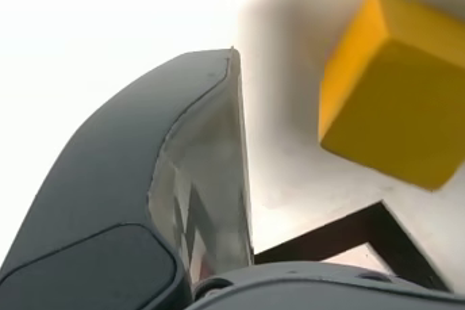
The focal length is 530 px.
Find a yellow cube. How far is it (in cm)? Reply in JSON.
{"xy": [417, 83], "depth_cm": 14.0}
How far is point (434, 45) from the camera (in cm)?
14.2
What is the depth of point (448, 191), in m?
0.208
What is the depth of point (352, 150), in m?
0.155
